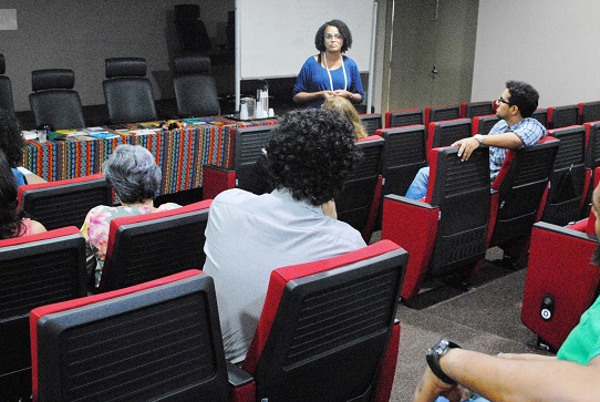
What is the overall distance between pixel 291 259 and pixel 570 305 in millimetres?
1567

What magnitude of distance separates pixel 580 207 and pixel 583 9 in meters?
4.13

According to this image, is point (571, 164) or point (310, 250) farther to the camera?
point (571, 164)

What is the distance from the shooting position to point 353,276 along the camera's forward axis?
1489 millimetres

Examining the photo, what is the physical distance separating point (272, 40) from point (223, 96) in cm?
254

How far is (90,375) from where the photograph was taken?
122cm

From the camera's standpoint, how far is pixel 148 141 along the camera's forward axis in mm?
4823

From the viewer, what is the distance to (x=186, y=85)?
20.8ft

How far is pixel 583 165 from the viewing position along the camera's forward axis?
4.08 meters

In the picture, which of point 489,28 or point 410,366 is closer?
point 410,366

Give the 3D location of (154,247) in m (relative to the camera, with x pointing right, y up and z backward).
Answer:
(-0.47, -0.15, -2.06)

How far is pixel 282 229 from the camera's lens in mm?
1695

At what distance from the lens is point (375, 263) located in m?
1.53

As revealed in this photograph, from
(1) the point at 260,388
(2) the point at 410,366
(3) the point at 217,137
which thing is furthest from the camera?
(3) the point at 217,137

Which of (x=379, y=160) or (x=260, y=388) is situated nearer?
(x=260, y=388)

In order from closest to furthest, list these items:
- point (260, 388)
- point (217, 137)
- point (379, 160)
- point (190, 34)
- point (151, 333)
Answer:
point (151, 333)
point (260, 388)
point (379, 160)
point (217, 137)
point (190, 34)

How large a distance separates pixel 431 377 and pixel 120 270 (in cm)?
121

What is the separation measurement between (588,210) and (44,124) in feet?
13.6

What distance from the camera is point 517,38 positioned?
8.05 metres

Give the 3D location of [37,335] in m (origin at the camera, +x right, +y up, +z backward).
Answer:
(-0.47, -0.24, -1.15)

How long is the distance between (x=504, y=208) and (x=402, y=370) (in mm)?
1269

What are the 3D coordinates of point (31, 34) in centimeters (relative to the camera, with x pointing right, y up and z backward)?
(-361, 223, -859)

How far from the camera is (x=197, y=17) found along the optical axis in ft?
31.6
